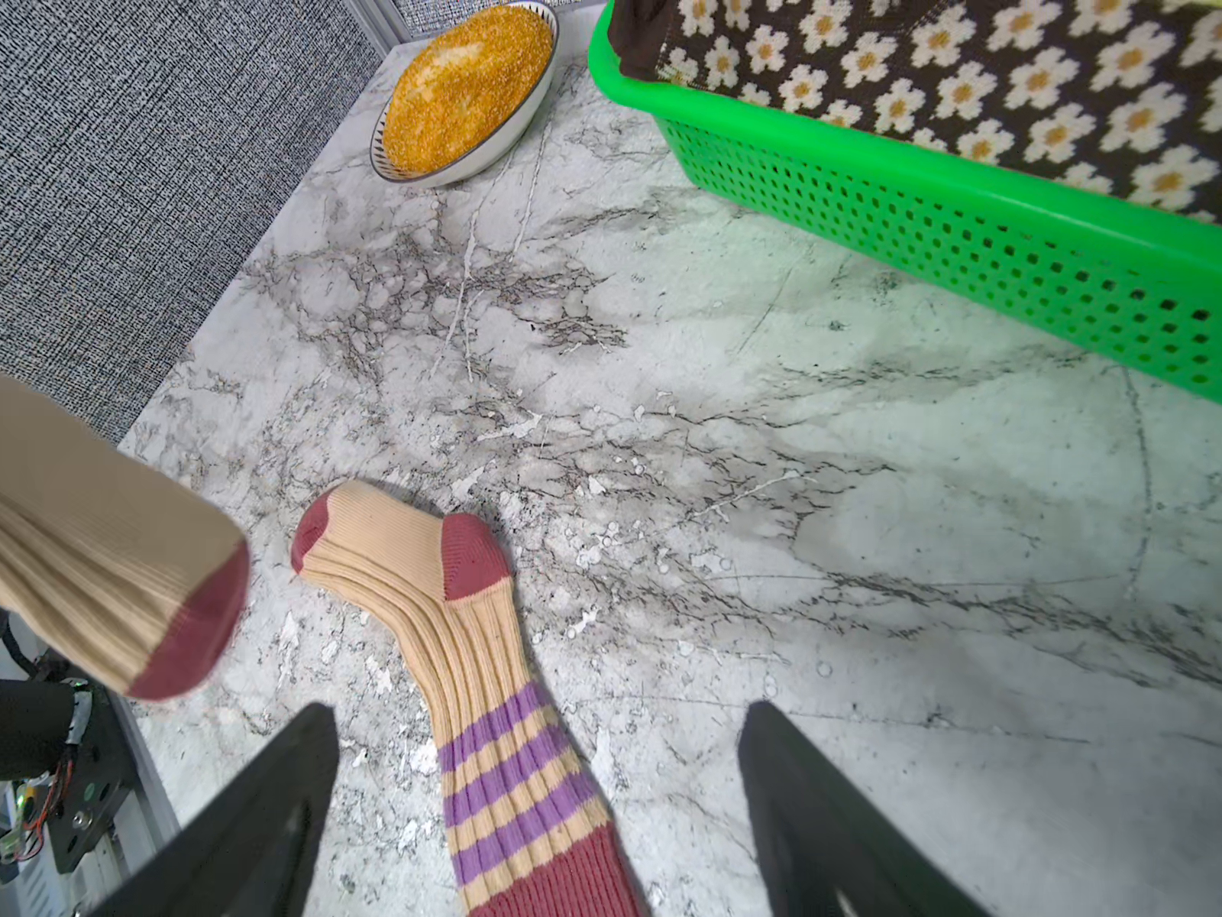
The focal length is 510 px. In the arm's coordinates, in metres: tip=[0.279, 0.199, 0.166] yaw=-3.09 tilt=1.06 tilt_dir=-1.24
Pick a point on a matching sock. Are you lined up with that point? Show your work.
Matching sock: pixel (457, 604)
Where the gripper would land if lowered vertically: (703, 755)
Error right in the picture ≈ -0.126 m
Error up in the picture ≈ 0.071 m
Picture right, in the arm's axes = (cos(yaw), sin(yaw)) = (cos(-3.09), sin(-3.09)) = (-0.999, -0.052)
Picture up, in the arm's axes = (-sin(yaw), cos(yaw)) = (0.052, -0.999)
Move = error right × picture right + error up × picture up = -0.126 × (-0.999, -0.052) + 0.071 × (0.052, -0.999) = (0.130, -0.064) m
New position = tip + move = (0.279, 0.199) + (0.130, -0.064) = (0.409, 0.135) m
Length of the move = √(0.130² + (-0.064)²) = 0.145 m
Lined up (within 0.02 m)? 0.145 ≥ 0.02, so no
